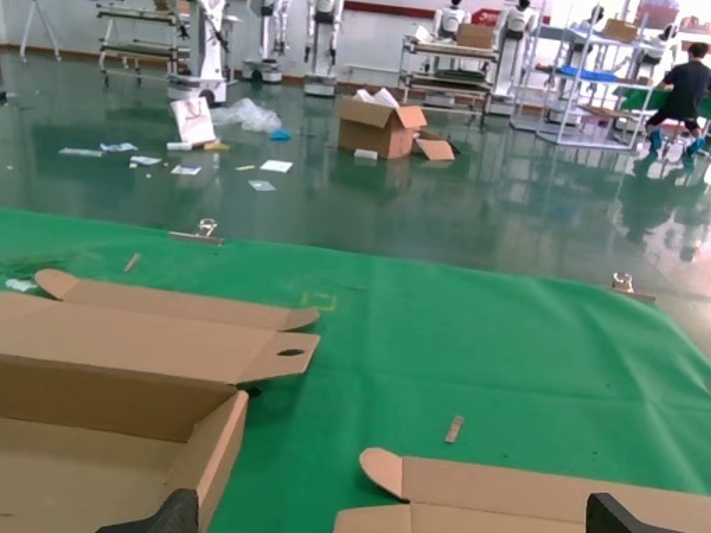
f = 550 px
Query: Check if pixel [162, 20] is closer to camera than pixel [226, 466]. (Y/N)
Result: N
Query: How much distance separates the camera from pixel [352, 128]?
Result: 13.4 ft
Query: Range to pixel [208, 260]?
Result: 2.2 ft
Query: Has pixel [576, 57] got more than 37 ft of space between it and the camera? (Y/N)
Result: N
Query: When you look at this picture and think about how far things are from the camera, which would you say is nearer, pixel [493, 71] or pixel [146, 393]?
Result: pixel [146, 393]
Query: Distance of pixel [162, 20] relative to pixel [226, 466]?
Result: 19.2 ft
Query: Distance between pixel [146, 393] and pixel [352, 128] please
Result: 12.7 ft
